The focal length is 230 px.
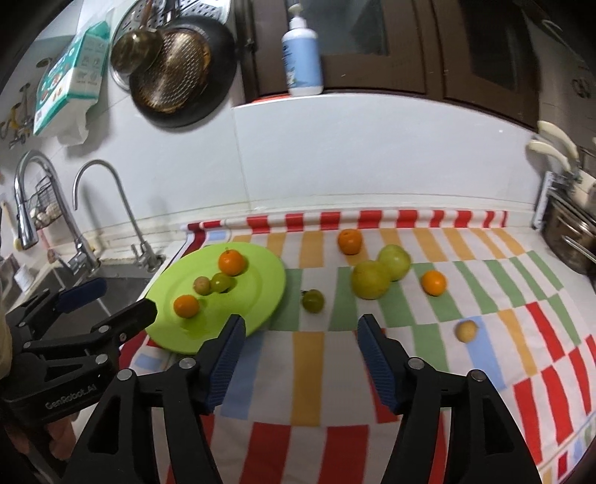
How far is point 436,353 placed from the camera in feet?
0.668

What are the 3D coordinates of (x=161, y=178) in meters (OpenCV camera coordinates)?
(-0.296, -0.166, 0.403)

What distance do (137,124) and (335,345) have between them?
53.4 centimetres

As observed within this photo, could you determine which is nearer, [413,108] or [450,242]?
[413,108]

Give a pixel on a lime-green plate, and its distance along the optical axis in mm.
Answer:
(261, 298), 288 mm

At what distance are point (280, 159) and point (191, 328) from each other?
0.307m

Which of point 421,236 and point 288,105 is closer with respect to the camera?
point 288,105

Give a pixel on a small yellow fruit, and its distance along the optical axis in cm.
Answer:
(466, 330), 19.7 cm

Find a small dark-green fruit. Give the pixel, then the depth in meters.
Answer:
(313, 301), 0.266 meters

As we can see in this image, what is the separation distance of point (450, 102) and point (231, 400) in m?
0.616

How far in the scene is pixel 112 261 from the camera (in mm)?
458

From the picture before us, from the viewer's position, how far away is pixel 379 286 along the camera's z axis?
0.850 ft

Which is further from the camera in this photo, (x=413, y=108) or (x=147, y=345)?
(x=413, y=108)

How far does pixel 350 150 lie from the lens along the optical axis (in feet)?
1.186

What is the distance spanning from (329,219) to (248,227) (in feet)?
0.515

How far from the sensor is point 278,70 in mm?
330

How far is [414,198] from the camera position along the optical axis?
39.8 cm

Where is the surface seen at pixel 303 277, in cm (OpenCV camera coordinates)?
(0.4, 3.1, 33.2)

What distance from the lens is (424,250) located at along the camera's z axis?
352mm

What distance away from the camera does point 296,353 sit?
23.2cm
